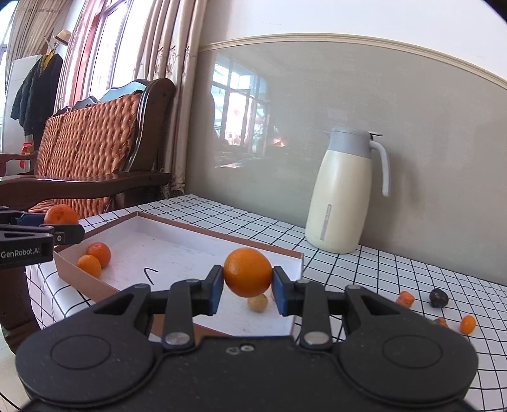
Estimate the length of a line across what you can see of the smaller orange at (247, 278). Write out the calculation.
Real size ≈ 3.1 cm
Edges: (247, 247), (247, 298)
Apparent size = 298 - 247 = 51 px
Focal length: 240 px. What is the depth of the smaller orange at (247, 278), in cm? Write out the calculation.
Distance from the camera = focal length * real size / apparent size = 240 * 3.1 / 51 = 14.6 cm
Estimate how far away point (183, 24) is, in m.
0.652
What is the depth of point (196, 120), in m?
0.795
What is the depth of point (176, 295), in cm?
8.2
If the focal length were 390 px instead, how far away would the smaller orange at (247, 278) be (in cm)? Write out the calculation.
Distance from the camera = focal length * real size / apparent size = 390 * 3.1 / 51 = 23.7 cm
